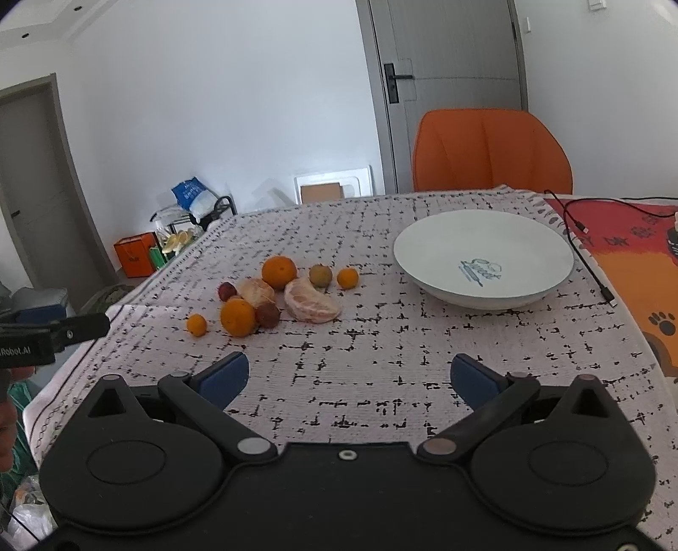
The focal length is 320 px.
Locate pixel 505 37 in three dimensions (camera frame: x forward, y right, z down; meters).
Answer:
(1.211, 0.878, -1.349)

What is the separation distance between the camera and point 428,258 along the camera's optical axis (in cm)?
37.1

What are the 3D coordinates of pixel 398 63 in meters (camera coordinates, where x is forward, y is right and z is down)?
(1.421, 0.273, -1.177)

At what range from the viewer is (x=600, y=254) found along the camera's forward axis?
13.53 inches

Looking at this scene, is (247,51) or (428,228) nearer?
(428,228)

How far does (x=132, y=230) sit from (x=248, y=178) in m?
1.30

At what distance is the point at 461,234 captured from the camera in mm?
399

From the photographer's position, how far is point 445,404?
214 millimetres

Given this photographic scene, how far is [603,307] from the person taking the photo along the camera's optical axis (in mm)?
252

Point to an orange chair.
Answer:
(492, 152)

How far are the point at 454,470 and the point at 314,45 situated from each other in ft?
6.35

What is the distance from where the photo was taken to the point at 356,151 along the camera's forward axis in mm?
1741

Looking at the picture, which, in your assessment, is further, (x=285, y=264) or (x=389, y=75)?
(x=389, y=75)

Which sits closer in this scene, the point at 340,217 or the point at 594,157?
the point at 340,217

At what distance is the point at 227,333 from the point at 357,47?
67.64 inches

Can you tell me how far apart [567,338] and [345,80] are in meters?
1.75

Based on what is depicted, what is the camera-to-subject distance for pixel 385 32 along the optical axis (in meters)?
1.33

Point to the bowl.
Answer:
(483, 254)

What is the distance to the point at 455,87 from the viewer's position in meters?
1.44
